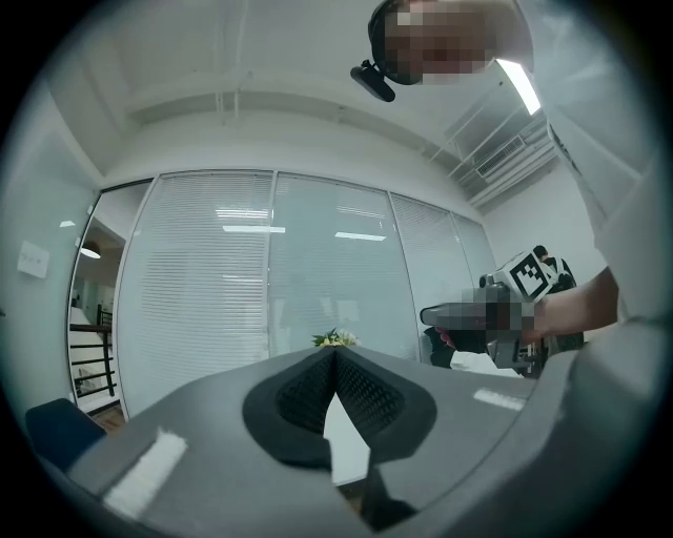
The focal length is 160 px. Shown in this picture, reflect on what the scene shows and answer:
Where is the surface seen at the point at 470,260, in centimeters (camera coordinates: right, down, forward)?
(173.5, -10.0, 170.0)

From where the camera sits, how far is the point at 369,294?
1088 mm

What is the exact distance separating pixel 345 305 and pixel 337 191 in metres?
0.94

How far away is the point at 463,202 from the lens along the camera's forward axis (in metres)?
2.14

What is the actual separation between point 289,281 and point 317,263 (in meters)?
0.21

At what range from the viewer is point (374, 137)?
5.922ft

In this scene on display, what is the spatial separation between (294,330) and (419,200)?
5.911 feet

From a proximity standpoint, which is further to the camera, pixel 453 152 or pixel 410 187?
pixel 453 152

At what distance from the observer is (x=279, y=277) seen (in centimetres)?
93.2

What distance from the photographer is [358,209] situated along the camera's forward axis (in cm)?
129.0

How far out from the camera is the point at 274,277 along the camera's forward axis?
3.031 feet

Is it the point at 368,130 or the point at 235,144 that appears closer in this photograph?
the point at 235,144

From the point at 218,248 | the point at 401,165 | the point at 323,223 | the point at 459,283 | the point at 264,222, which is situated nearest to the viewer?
the point at 218,248

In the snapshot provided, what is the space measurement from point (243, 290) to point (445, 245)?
6.373 ft

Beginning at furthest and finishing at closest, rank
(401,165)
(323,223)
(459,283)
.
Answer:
(401,165) > (459,283) > (323,223)

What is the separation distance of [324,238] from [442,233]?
1404 mm

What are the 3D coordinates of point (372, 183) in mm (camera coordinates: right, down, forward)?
(356, -838, 1442)

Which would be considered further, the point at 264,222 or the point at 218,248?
the point at 264,222

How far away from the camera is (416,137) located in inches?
72.02

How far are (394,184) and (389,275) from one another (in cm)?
107.4

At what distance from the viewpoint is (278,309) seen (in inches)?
34.46

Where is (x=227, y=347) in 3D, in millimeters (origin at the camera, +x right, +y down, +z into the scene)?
(-599, 439, 717)

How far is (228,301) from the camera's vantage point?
797 mm
